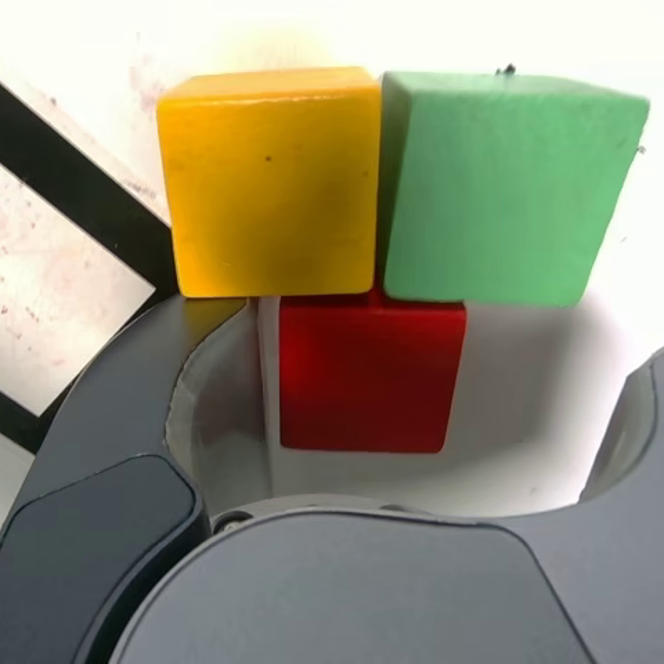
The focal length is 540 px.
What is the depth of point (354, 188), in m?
0.097
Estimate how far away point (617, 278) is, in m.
0.147
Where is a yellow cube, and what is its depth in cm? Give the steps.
Position in the image: (271, 152)
Edge pixels: (167, 185), (377, 179)
Span in the image = sqrt((377 - 167)^2 + (185 - 179)^2) = 210 px
True span: about 3.8 cm
Depth = focal length * true span / span in the image = 540 * 3.8 / 210 = 9.8 cm
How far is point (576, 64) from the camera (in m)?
0.122
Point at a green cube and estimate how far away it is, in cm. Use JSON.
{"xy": [504, 166], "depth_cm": 9.3}
